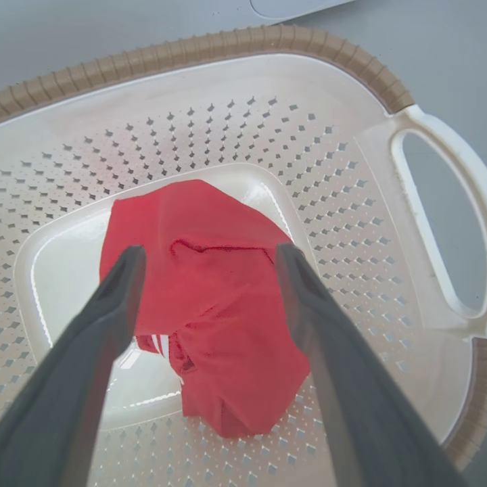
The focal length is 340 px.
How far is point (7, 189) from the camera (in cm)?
21.2
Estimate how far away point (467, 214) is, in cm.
32.7
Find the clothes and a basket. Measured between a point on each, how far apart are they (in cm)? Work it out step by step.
Clothes: at (220, 318), depth ≈ 21.5 cm
Basket: at (112, 67), depth ≈ 15.3 cm
Gap in the image plane ≈ 14.0 cm
Depth gap = 21.5 − 15.3 = 6.2 cm
Distance = √(gap in the image plane² + depth gap²) = √(14.0² + 6.2²) = 15.3 cm
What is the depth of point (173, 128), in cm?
21.6
